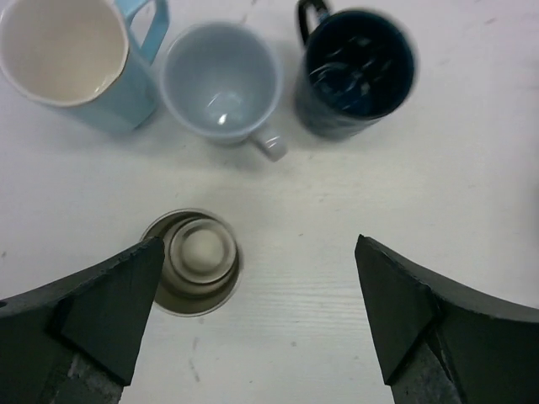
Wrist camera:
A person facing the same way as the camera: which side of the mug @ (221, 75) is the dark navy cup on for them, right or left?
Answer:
right
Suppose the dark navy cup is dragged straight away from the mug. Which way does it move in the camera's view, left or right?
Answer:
right
